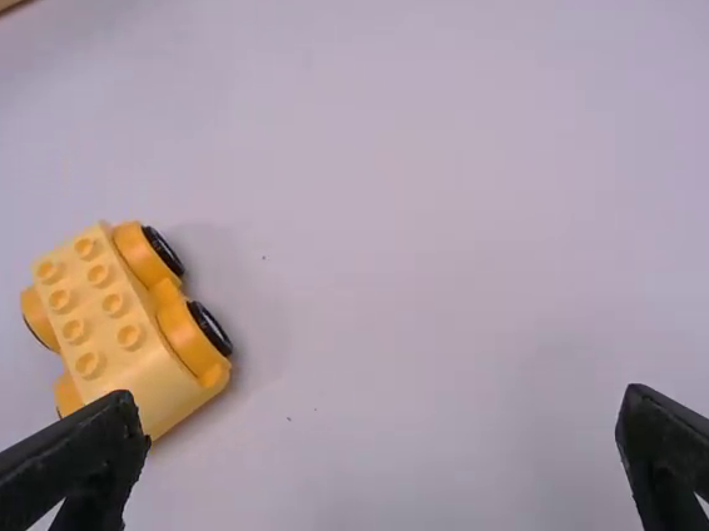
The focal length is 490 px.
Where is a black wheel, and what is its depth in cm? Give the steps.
Pixel: (209, 326)
Edges: (190, 300), (231, 355)
Size in the image = √((231 - 190)² + (355 - 300)²) = 69 px
True size ≈ 2.7 cm
Distance from the camera = focal length · true size / size in the image = 490 · 2.7 / 69 = 19.2 cm
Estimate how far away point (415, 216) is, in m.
0.231
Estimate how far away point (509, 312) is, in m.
0.202
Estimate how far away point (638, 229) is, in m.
0.214
